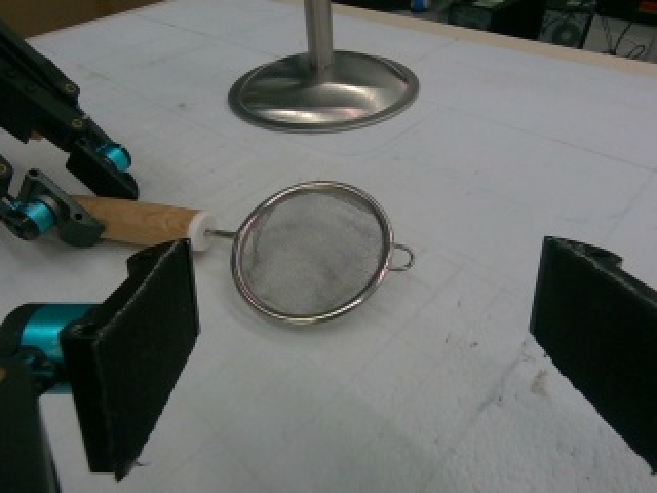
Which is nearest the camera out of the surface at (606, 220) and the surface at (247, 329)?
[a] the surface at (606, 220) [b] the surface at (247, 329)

b

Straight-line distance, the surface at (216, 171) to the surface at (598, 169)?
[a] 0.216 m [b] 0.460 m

a

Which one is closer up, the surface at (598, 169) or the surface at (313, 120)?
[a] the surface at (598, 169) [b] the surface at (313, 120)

a

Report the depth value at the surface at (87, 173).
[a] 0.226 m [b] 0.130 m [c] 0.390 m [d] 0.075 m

a

